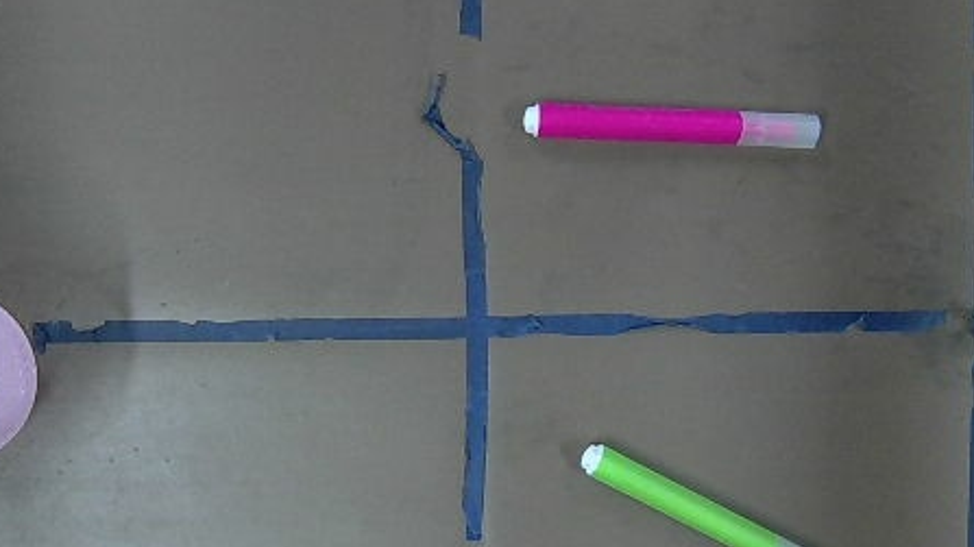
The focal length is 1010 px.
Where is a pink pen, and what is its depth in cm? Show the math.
Pixel: (545, 118)
Edges: (523, 118), (819, 132)
Size in pixels = √((819 - 523)² + (132 - 118)²) = 296 px
Real size ≈ 13.5 cm
Distance from the camera = focal length × real size / size in pixels = 1010 × 13.5 / 296 = 46.1 cm
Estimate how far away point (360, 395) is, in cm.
47.5
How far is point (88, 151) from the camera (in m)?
0.47
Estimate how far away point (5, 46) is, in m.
0.47
